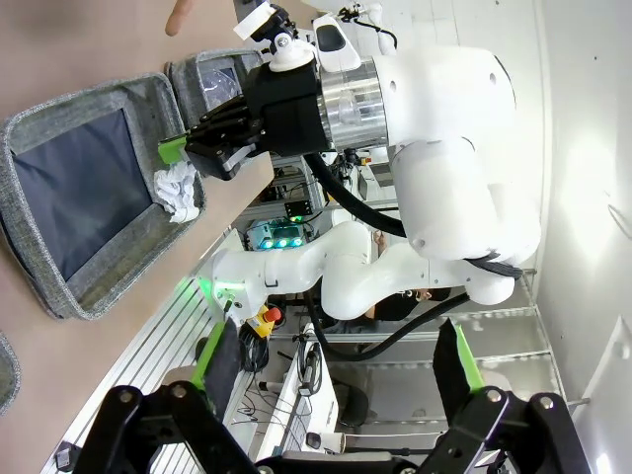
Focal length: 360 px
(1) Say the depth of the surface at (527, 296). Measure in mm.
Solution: It's about 3479mm away.
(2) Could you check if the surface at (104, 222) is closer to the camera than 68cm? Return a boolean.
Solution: True
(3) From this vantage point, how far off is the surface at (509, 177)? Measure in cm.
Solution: Around 319.9cm.
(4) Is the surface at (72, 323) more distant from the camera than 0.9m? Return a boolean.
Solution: False
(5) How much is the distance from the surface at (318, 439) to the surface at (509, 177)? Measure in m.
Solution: It comes to 3.067m.
